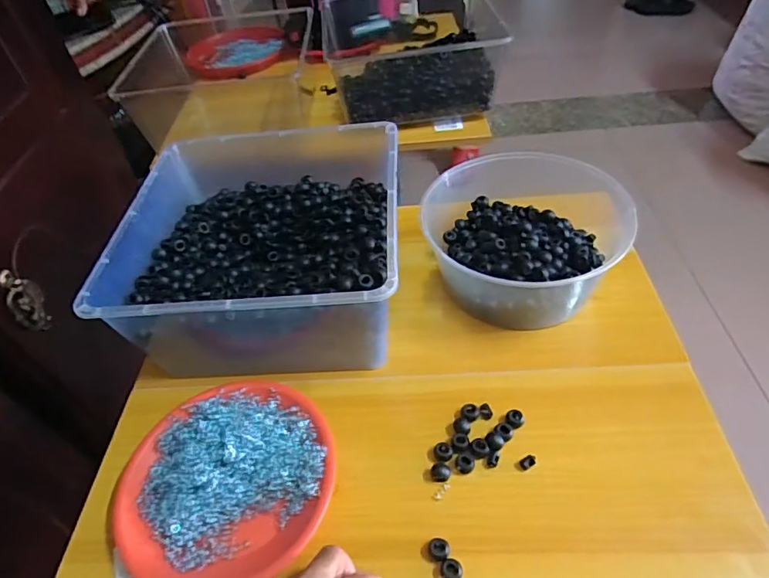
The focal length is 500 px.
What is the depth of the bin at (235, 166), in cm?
60.6
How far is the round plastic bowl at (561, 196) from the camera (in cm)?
59.2
